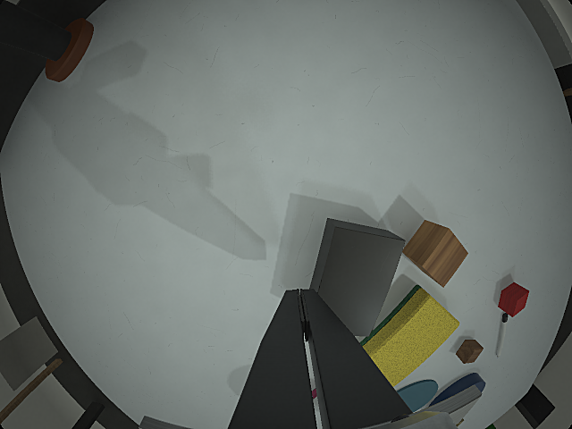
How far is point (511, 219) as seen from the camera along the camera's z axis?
155 mm

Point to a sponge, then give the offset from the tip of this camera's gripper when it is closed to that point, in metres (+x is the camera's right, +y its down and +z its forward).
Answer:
[409,335], offset (0.098, 0.052, 0.018)

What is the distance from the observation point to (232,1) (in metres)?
0.129

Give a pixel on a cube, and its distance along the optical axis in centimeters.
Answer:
(435,251), 12.8 centimeters

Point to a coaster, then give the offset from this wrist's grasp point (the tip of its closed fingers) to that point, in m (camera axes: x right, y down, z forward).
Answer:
[418,393], offset (0.173, 0.192, 0.059)

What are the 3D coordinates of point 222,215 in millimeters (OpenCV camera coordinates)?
(-48, 1, 160)

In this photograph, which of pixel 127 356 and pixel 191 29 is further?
pixel 127 356

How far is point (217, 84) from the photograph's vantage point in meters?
0.144

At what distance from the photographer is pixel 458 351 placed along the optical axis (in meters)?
0.179

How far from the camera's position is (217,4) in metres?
0.129

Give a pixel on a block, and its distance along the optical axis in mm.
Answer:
(356, 272), 134 mm

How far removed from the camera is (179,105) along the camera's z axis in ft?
0.482

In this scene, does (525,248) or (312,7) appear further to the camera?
(525,248)

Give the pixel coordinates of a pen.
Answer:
(502, 333)

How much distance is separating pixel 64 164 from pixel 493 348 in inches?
24.93

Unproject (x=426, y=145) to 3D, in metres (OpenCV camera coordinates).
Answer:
(0.114, -0.056, 0.148)

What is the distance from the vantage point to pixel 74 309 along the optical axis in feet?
0.615

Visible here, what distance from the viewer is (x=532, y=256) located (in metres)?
0.162

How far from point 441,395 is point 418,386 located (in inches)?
3.31

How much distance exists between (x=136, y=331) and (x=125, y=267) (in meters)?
0.082

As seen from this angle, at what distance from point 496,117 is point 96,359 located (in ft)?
2.038
